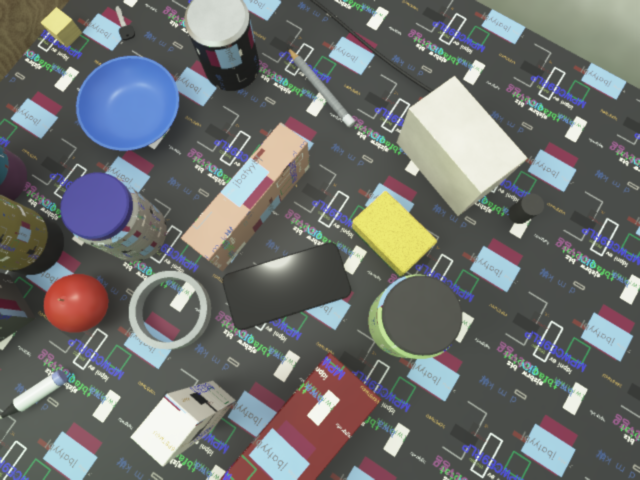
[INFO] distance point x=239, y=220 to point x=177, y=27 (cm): 32.4
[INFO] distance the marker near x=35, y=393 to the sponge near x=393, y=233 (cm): 45.1
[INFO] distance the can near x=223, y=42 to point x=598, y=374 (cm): 58.0
